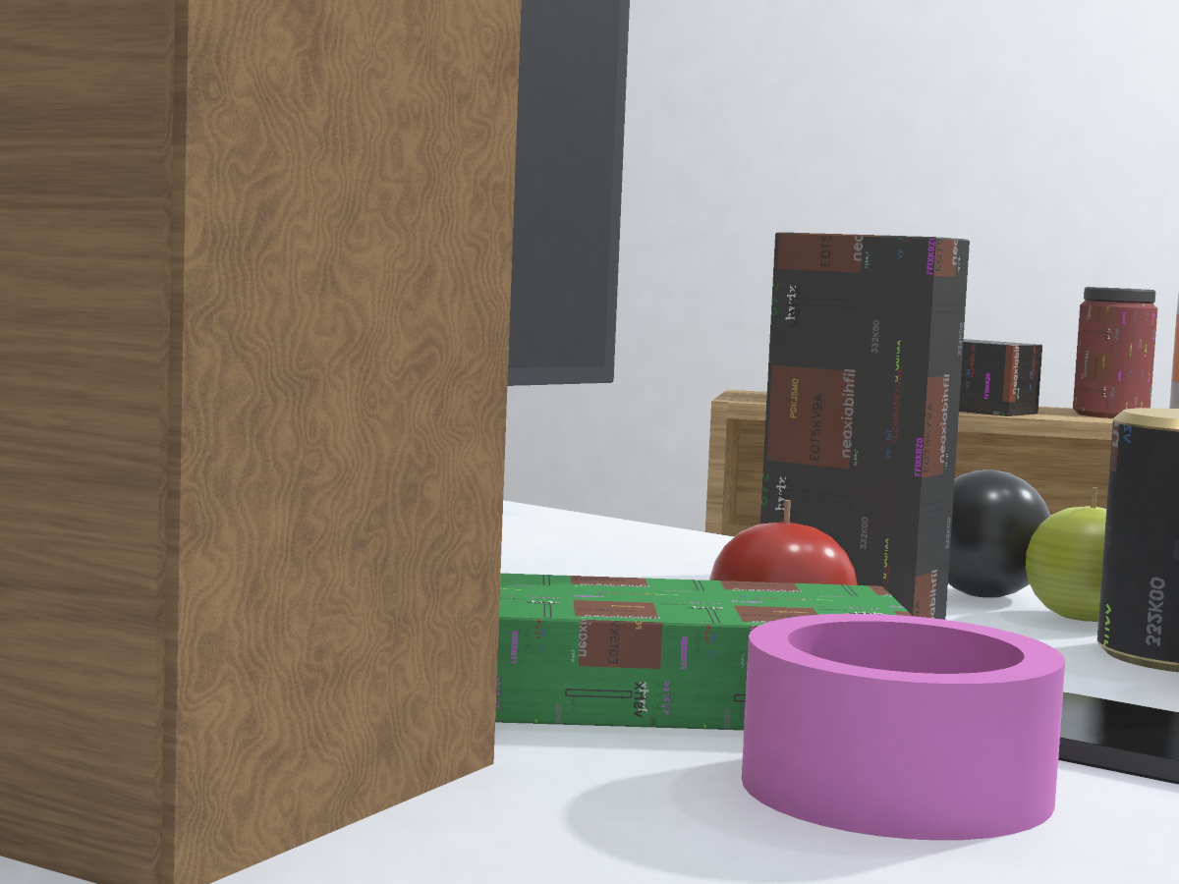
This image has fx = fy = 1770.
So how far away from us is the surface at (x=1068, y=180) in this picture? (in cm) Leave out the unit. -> 318.0
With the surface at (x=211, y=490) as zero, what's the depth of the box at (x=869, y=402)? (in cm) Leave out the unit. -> 35.4
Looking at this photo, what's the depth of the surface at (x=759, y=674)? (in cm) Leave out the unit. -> 56.2
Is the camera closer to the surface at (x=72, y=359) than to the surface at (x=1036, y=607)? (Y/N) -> Y
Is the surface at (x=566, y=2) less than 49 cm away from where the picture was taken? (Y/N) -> N
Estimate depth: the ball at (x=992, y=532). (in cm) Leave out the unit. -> 89.2
